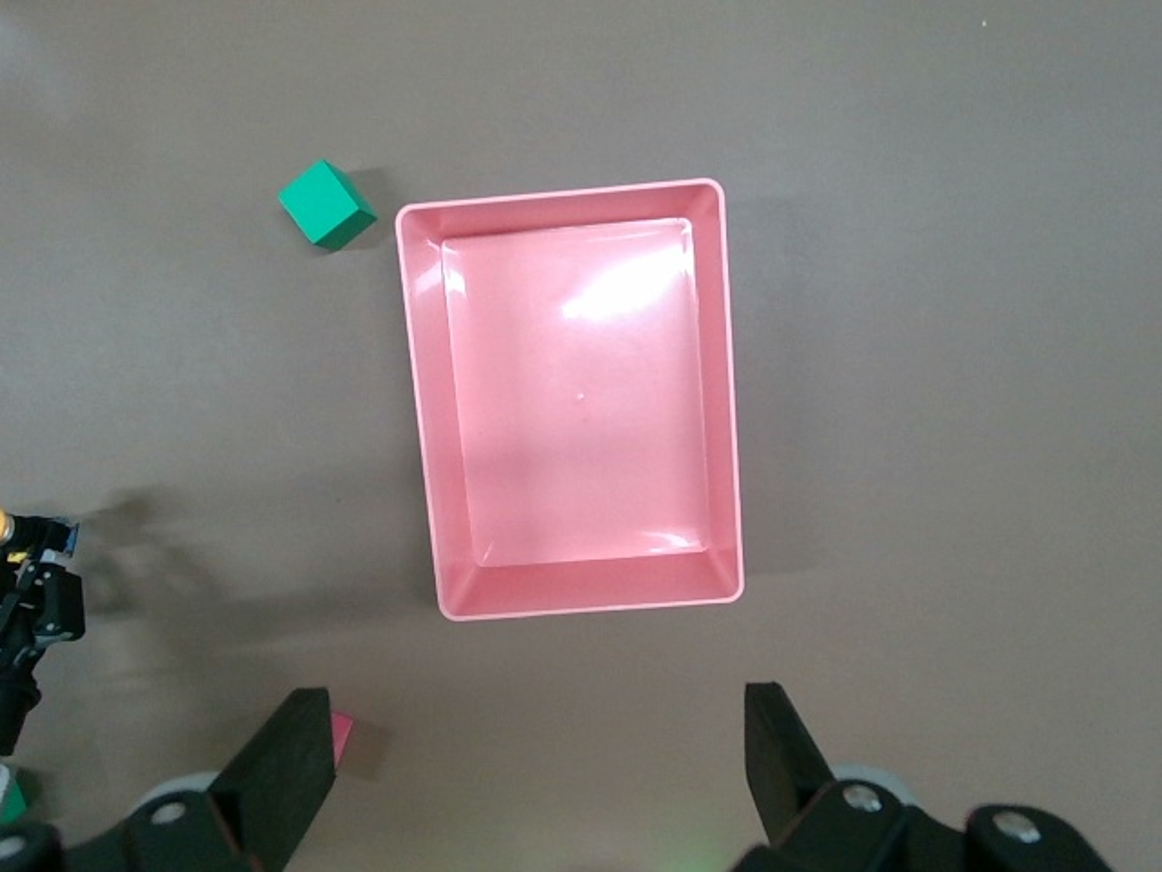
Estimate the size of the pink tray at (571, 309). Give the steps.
True span ≈ 32.4 cm
Edges: (558, 193), (594, 610)
Apparent span = √((594 - 558)² + (610 - 193)²) = 419 px
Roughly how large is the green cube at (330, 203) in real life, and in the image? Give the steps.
True span ≈ 5.5 cm
Edges: (299, 228), (352, 186)
Apparent span = √((352 - 299)² + (228 - 186)²) = 68 px
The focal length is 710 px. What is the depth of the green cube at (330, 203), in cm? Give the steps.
Depth = focal length × true span / apparent span = 710 × 5.5 / 68 = 57.4 cm
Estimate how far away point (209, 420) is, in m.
0.638
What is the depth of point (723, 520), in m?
0.585
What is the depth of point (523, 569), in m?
0.644
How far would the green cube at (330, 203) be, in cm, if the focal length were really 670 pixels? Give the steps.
Depth = focal length × true span / apparent span = 670 × 5.5 / 68 = 54.2 cm
